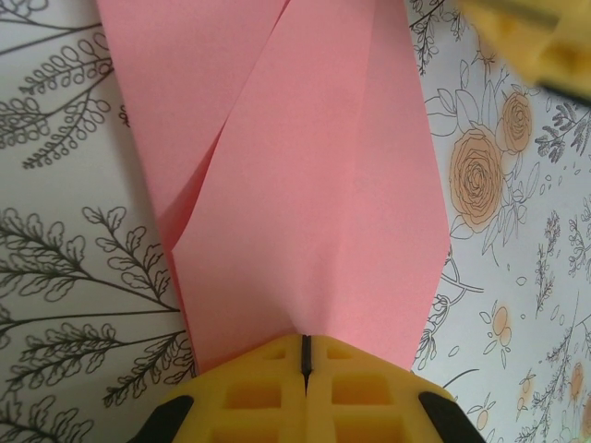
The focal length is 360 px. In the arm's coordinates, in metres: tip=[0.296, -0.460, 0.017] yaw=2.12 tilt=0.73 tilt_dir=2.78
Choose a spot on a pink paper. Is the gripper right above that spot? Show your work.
Pink paper: pixel (186, 54)
Where the gripper would land: (299, 350)
Error right in the image ≈ -0.029 m
Error up in the image ≈ 0.071 m
Image right, in the arm's axes = (cos(yaw), sin(yaw)) = (cos(2.12), sin(2.12)) = (-0.522, 0.853)
Image up, in the arm's axes = (-sin(yaw), cos(yaw)) = (-0.853, -0.522)
Move = error right × image right + error up × image up = -0.029 × (-0.522, 0.853) + 0.071 × (-0.853, -0.522) = (-0.045, -0.062) m
New position = tip + move = (0.296, -0.460) + (-0.045, -0.062) = (0.251, -0.522) m
Distance to move = √((-0.045)² + (-0.062)²) = 0.077 m
Lined up (within 0.02 m)? 0.077 ≥ 0.02, so no
